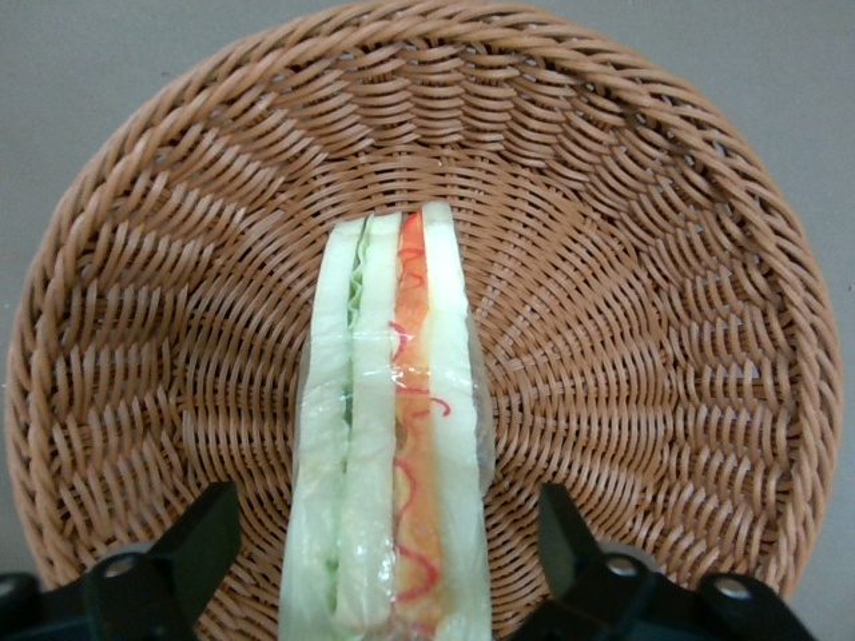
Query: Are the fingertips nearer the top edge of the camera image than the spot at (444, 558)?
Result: Yes.
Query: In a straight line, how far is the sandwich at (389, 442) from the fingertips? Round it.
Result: Around 4 centimeters, I'd say.
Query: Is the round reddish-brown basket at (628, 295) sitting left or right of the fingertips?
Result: Right, that's it.
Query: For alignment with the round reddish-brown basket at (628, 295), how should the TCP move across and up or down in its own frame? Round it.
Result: It's 10 centimeters to the right and 6 centimeters up in the gripper's frame.
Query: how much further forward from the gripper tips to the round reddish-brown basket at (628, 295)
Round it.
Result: Roughly 7 centimeters ahead of the tips.
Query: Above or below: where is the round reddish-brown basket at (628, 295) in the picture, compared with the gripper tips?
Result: In the picture, the round reddish-brown basket at (628, 295) is above the gripper tips.
